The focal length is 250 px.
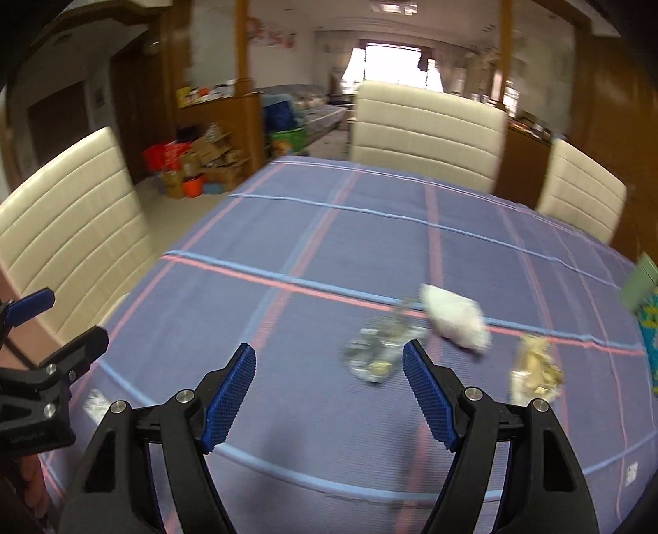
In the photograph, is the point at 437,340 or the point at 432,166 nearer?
the point at 437,340

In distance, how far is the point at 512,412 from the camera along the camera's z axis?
62 mm

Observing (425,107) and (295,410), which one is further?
(425,107)

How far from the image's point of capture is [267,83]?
9.707 ft

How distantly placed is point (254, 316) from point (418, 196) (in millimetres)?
330

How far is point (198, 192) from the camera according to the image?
6.621 feet

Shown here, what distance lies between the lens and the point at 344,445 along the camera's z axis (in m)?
0.14

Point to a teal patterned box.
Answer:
(648, 316)

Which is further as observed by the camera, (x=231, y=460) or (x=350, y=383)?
(x=350, y=383)

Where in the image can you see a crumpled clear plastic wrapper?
(376, 349)

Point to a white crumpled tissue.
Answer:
(455, 318)

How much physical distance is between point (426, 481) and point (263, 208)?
371mm

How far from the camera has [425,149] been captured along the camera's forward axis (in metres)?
0.54

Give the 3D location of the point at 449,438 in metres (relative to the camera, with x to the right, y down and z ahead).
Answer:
(0.036, 0.047, 0.058)

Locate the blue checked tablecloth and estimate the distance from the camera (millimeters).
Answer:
[313,230], 314 millimeters

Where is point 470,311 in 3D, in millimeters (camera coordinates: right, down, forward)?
(122, 28, 191)

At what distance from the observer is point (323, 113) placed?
3361 millimetres

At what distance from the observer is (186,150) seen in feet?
5.87

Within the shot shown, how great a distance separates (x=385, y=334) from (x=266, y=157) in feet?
7.81

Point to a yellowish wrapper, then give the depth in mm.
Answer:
(535,370), 154 mm

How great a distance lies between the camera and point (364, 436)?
0.488 feet

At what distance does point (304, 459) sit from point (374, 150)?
2.092ft
